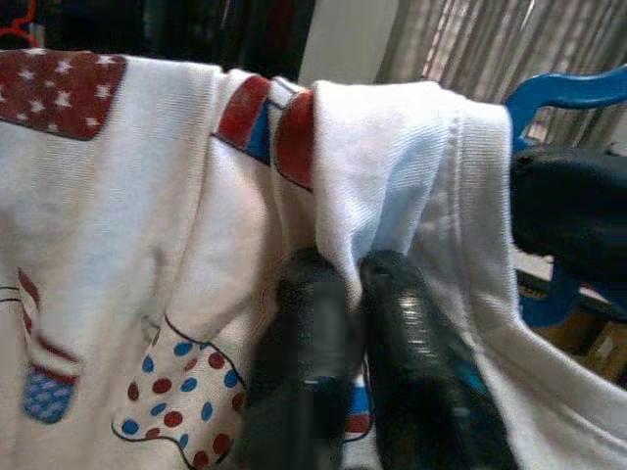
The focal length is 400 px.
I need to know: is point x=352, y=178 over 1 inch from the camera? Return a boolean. true
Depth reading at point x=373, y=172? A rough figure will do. 3 inches
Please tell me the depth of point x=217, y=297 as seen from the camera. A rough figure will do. 4 inches
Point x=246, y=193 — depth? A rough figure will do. 4 inches
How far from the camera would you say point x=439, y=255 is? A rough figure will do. 4 inches
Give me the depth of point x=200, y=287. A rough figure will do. 4 inches
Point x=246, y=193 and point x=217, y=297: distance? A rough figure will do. 1 inch
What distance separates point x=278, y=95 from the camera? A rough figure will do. 4 inches
